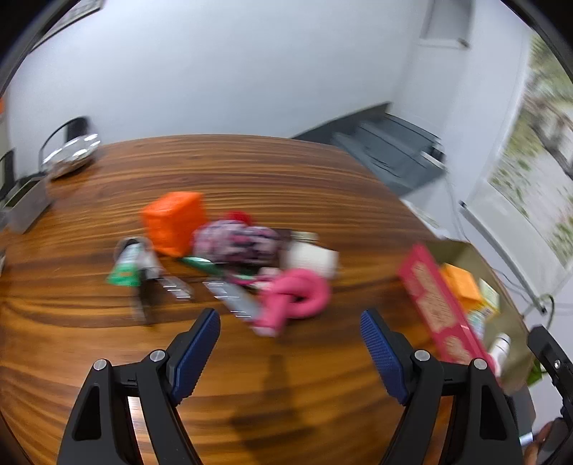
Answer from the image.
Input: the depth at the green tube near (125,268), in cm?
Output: 16.1 cm.
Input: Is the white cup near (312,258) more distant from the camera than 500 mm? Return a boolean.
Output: False
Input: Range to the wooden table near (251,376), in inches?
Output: 6.2 in.
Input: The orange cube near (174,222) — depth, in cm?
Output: 19.5 cm.
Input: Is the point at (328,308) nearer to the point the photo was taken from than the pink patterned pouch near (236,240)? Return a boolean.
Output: False
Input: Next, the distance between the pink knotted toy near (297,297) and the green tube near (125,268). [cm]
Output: 16.6 cm.
